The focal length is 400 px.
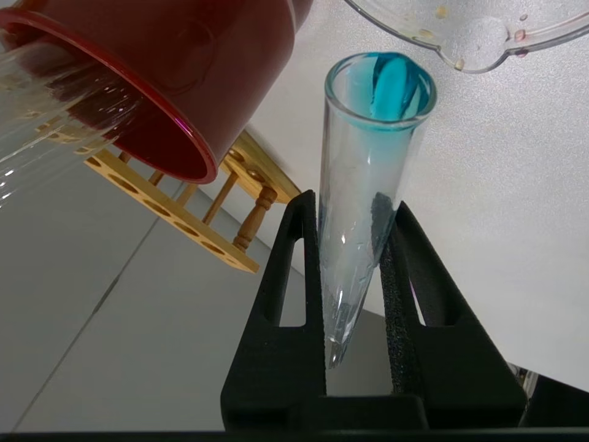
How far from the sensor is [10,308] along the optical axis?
1.372ft

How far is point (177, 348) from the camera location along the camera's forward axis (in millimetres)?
568

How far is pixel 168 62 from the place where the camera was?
0.114 meters

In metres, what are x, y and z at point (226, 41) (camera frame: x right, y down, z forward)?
(-0.022, -0.058, 0.128)

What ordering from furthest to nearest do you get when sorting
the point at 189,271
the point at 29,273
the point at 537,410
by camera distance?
the point at 537,410 → the point at 189,271 → the point at 29,273

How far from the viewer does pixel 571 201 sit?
0.197 m

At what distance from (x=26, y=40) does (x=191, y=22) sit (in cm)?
4.9

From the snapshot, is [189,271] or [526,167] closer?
[526,167]

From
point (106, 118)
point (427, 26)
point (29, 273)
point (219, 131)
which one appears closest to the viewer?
point (427, 26)

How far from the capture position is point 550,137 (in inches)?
6.67

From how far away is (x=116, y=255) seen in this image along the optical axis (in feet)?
1.612

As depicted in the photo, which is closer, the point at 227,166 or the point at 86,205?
the point at 227,166

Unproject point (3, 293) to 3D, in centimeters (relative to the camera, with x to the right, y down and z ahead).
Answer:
(-29.3, 7.3, 41.2)

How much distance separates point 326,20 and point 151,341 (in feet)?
1.595

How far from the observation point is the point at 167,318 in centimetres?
55.3

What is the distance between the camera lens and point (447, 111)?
0.188 m

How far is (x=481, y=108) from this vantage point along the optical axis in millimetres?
175

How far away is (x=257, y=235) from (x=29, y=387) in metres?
0.337

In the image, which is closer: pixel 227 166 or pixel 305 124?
pixel 305 124

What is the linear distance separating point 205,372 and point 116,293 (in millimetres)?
197

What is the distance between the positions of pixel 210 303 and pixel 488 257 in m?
0.419

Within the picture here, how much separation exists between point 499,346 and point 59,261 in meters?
0.542

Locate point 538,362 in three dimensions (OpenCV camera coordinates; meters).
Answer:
(0.302, 0.174, 0.471)
